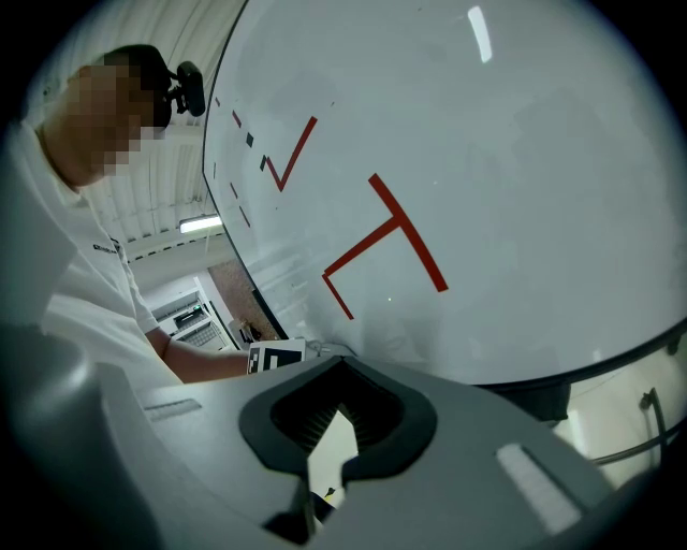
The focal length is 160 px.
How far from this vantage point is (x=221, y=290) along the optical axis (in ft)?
16.808

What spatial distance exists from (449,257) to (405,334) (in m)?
0.109

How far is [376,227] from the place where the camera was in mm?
154

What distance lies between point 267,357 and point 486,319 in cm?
23.8

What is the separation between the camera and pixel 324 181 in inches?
6.62

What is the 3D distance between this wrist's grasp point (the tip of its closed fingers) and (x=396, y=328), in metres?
0.111

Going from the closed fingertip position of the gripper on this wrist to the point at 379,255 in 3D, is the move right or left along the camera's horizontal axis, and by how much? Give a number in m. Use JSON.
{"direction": "right", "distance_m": 0.043}

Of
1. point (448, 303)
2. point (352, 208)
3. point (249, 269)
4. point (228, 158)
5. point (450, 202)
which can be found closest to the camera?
point (450, 202)

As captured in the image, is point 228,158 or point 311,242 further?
point 228,158

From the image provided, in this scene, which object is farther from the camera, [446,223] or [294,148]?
[294,148]

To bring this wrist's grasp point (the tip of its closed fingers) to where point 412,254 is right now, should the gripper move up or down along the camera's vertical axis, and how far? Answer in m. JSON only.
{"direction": "up", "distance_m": 0.072}

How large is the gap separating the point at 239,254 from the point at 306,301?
351 mm

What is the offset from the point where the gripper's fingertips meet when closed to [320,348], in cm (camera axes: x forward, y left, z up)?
(13.9, 3.2, -6.7)

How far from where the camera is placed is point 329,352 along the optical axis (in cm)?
25.2

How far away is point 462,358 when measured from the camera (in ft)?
0.478

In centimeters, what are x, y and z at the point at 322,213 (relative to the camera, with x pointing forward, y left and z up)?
(19.0, 2.7, 7.5)

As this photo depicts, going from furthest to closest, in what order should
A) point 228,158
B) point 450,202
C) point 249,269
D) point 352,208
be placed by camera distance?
point 249,269, point 228,158, point 352,208, point 450,202

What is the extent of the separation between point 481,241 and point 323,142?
0.587ft

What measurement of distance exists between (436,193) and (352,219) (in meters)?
0.086

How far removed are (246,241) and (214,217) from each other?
2141 mm

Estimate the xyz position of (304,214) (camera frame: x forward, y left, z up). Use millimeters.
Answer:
(211, 55, 82)

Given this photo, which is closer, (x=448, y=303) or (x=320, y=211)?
(x=448, y=303)

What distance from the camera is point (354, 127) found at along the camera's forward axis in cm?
12.1

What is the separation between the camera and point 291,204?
220 millimetres

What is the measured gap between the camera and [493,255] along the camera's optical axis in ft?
0.323

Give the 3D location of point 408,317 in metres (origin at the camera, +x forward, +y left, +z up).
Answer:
(0.173, -0.072, -0.049)

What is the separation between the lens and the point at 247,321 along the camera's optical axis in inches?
192.43
